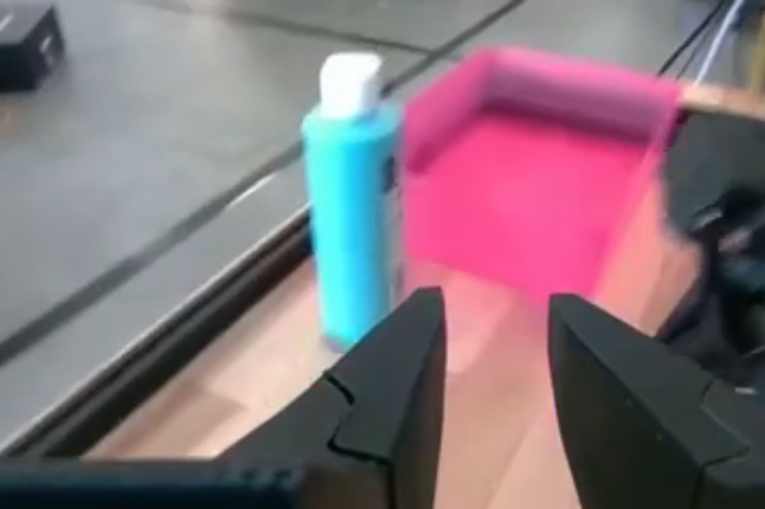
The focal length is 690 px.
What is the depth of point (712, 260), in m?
0.300
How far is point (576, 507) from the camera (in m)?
0.312
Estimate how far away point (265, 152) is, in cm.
235.2
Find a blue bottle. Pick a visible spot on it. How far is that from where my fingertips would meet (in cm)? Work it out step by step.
Where the fingertips would meet: pixel (498, 318), depth ≈ 11.0 cm
Blue bottle: pixel (350, 128), depth ≈ 33.1 cm
Ahead = object depth - fingertip depth = 33.1 - 11.0 = 22.1 cm
Right of the fingertips ≈ -5.0 cm
Down from the fingertips ≈ -5.2 cm
Straight-line distance = sqrt(ahead^2 + right^2 + down^2) = sqrt(22.1^2 + (-5.0)^2 + (-5.2)^2) = 23.2 cm
